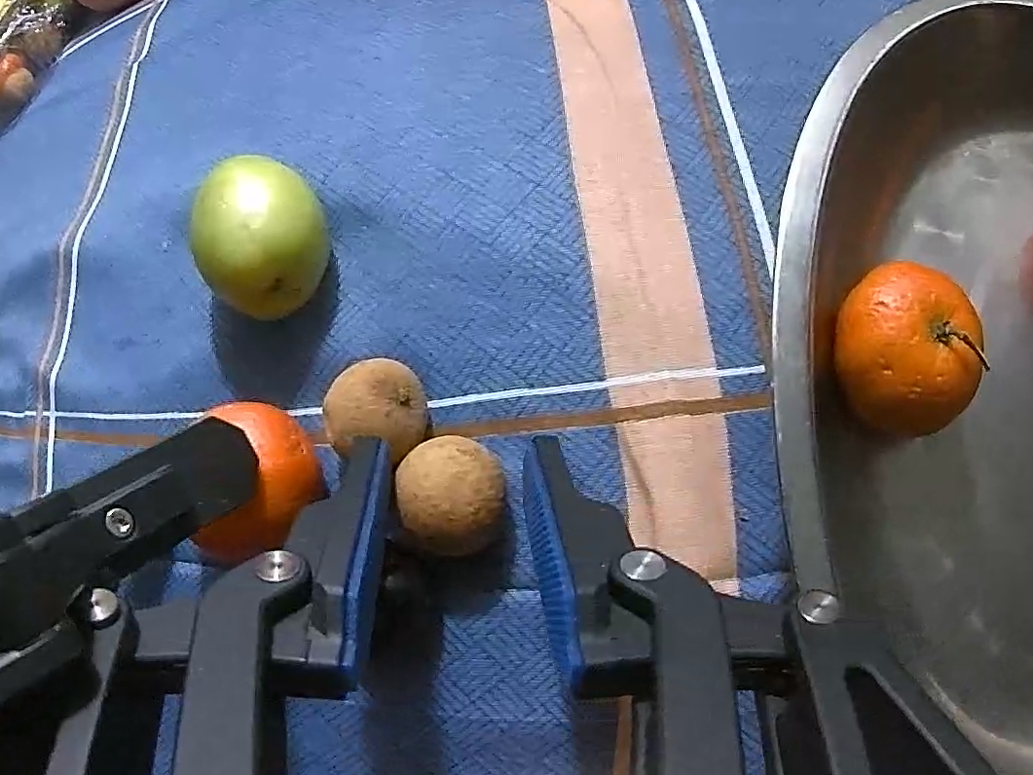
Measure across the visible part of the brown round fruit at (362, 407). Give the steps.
Real span ≈ 2.4 cm
Edge pixels: (323, 400), (427, 419)
Span in the image = sqrt((427 - 323)^2 + (419 - 400)^2) = 106 px
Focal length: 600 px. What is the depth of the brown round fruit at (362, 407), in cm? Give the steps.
Depth = focal length * real span / span in the image = 600 * 2.4 / 106 = 13.6 cm
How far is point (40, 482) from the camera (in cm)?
17.5
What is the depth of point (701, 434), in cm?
12.2
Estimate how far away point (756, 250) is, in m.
0.132
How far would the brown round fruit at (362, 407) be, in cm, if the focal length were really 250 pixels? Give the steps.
Depth = focal length * real span / span in the image = 250 * 2.4 / 106 = 5.7 cm
